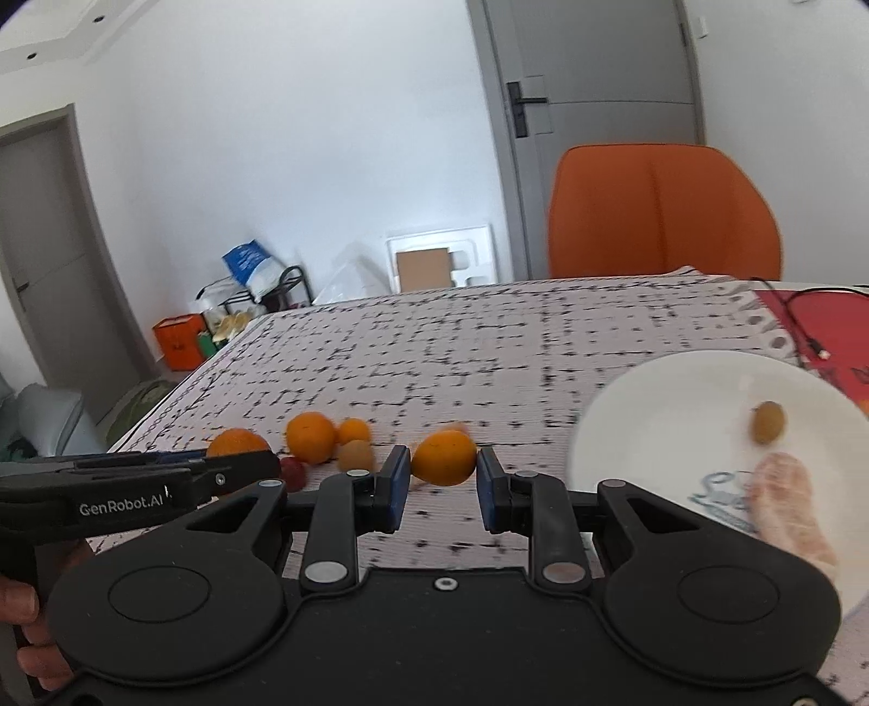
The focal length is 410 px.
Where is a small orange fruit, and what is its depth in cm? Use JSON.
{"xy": [309, 432], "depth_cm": 26.7}
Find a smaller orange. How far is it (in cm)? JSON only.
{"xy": [354, 430], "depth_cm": 27.7}
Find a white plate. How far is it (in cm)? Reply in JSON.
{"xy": [668, 427], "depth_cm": 22.7}
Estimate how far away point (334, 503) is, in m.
0.080
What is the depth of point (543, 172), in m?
1.465
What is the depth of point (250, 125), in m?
1.552
